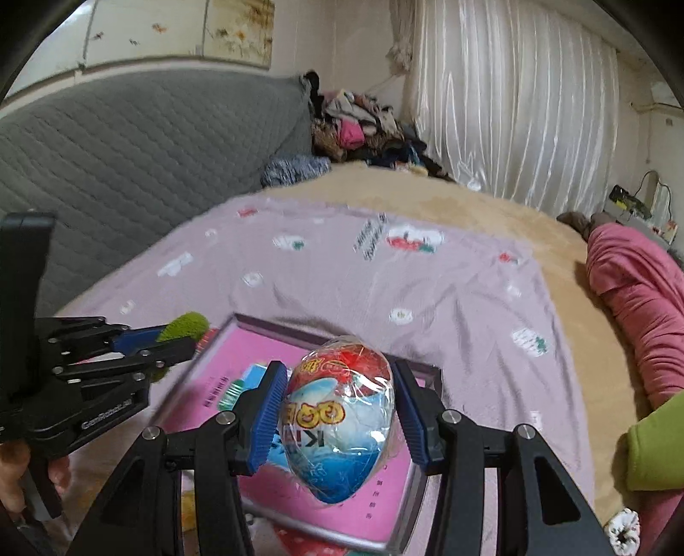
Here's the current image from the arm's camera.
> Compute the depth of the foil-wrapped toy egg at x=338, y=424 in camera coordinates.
83 millimetres
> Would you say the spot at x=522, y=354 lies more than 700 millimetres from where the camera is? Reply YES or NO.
NO
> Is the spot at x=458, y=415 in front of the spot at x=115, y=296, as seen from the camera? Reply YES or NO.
YES
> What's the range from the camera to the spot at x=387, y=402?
91 millimetres
